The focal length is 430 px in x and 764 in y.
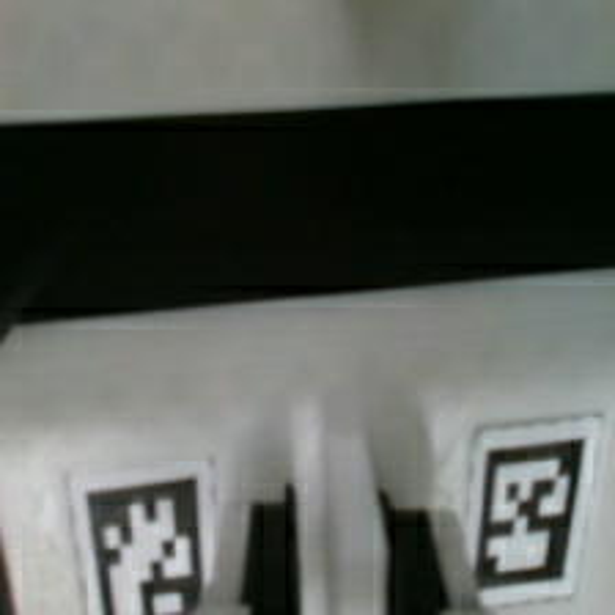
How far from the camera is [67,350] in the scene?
7.8cm

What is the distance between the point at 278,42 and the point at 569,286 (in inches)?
2.57

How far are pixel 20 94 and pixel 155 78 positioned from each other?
0.023 metres

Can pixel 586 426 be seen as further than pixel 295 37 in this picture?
Yes

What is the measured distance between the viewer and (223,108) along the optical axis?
0.076 metres

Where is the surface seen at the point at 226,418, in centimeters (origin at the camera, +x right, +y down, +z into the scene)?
(-1.7, 1.3, 8.6)

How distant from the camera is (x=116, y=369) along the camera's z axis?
7.8 centimetres

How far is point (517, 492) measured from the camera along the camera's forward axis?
100 mm

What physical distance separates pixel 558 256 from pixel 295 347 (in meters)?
0.056

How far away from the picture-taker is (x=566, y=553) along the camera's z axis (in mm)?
104

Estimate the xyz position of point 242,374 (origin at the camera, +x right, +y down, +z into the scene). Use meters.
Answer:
(-0.013, 0.007, 0.079)

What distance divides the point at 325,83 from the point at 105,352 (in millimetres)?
47

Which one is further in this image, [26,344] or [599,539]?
[599,539]

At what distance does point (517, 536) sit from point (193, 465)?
75 millimetres

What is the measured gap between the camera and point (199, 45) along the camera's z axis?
7.4 centimetres

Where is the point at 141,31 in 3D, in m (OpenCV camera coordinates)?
(-0.029, -0.026, 0.073)

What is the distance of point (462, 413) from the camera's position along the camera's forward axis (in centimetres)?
9.3

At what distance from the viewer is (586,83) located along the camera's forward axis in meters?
0.081

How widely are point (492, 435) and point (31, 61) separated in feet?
0.321

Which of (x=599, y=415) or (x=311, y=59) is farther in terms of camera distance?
(x=599, y=415)

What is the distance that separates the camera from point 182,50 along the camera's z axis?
0.074 metres
